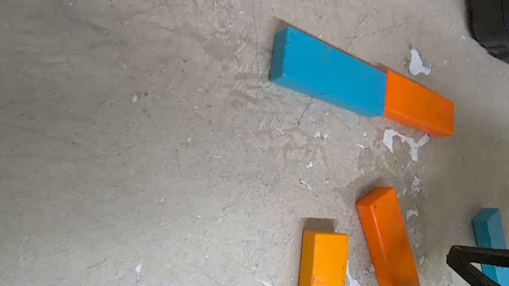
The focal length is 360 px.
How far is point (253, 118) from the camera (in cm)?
21.1
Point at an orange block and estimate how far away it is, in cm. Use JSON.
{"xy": [380, 211], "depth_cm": 25.2}
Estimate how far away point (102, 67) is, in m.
0.165
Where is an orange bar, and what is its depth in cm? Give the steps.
Position in the image: (416, 107)
Endpoints: (410, 127), (425, 88)
Apparent span = √((425 − 410)² + (127 − 88)²) = 42 px
Real span ≈ 3.4 cm
Distance from the camera = focal length × real span ÷ apparent span = 360 × 3.4 ÷ 42 = 29.1 cm
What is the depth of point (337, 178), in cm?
24.9
